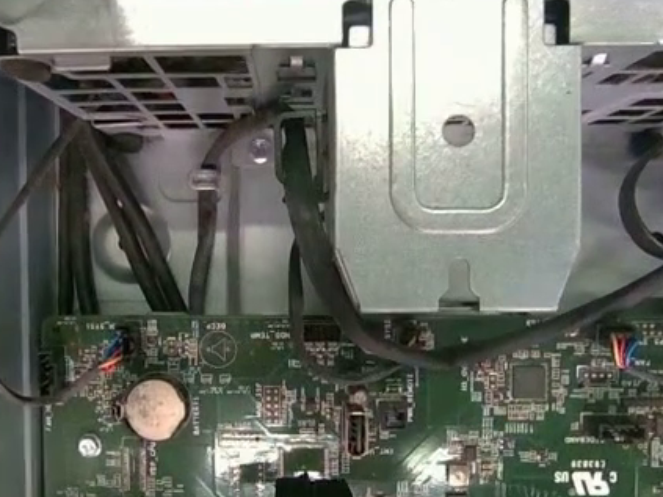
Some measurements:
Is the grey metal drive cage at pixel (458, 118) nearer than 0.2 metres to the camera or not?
Yes
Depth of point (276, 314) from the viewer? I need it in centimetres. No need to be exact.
Around 22 centimetres
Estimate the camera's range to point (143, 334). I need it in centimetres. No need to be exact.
Around 20 centimetres
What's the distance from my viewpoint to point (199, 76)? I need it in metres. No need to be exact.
Around 0.15 metres
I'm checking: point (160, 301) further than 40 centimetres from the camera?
No
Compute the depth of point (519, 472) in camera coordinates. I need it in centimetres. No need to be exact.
Around 21 centimetres
